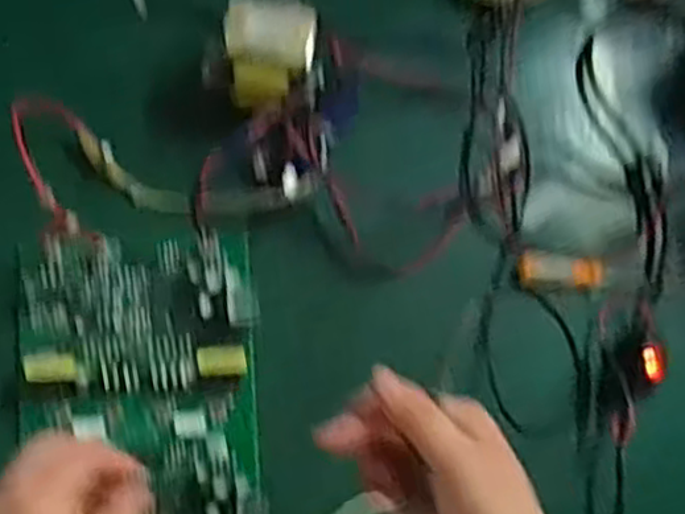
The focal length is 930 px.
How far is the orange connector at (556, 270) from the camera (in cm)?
61.6
